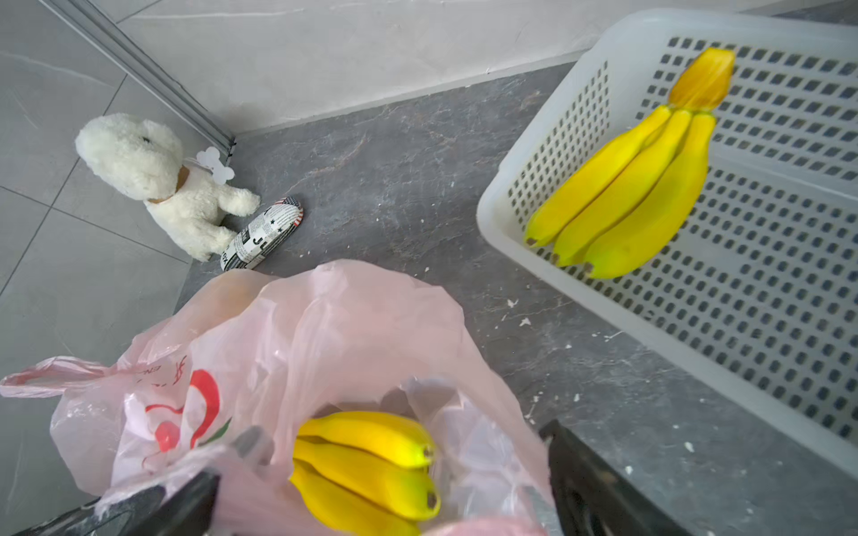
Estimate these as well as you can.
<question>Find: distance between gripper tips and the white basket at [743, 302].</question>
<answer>0.342 m</answer>
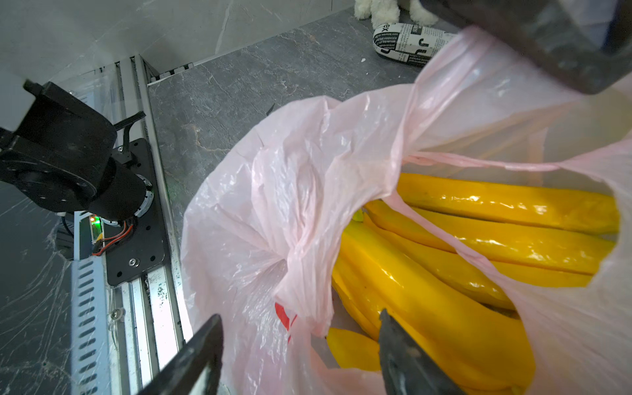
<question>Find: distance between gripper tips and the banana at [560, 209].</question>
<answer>0.183 m</answer>
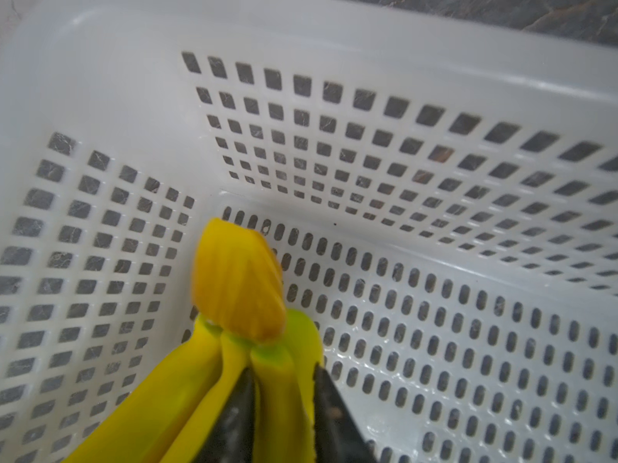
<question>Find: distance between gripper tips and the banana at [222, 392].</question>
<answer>0.025 m</answer>
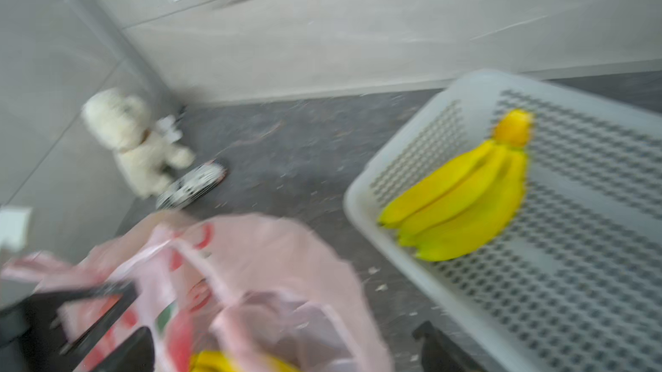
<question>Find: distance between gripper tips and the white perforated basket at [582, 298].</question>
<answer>0.378 m</answer>
